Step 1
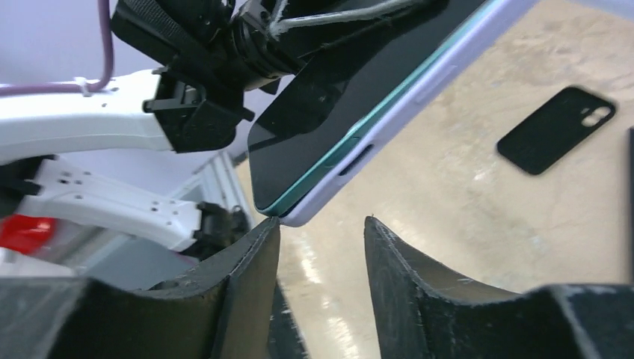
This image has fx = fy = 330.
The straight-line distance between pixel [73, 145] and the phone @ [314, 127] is 267 millimeters.
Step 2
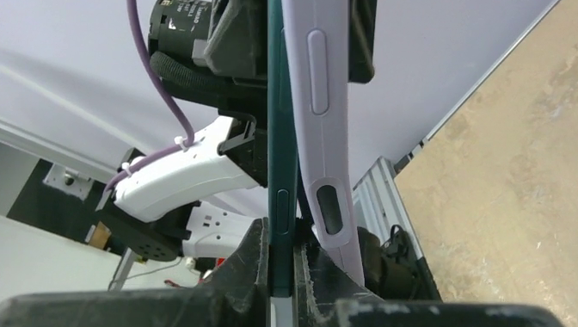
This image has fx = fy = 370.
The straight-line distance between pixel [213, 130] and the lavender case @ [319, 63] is 269 millimeters.
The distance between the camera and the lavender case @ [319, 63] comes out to 78 millimeters.
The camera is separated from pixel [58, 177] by 1074 millimeters.
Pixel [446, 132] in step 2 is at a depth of 636 millimeters.
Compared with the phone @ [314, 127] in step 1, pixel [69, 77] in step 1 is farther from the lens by 403 millimeters.
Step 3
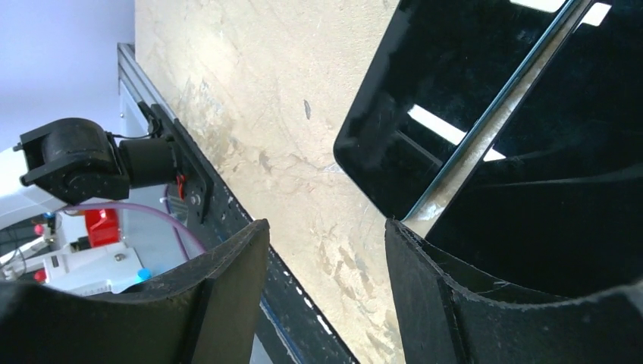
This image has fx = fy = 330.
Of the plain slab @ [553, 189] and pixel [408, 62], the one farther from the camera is pixel [408, 62].
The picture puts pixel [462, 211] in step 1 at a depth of 472 millimeters.
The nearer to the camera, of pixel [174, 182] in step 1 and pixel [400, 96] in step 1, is pixel [400, 96] in step 1.
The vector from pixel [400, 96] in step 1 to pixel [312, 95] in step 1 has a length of 53 millimeters.
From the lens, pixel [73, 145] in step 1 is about 292 millimeters away.
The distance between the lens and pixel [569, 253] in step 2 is 379 millimeters.
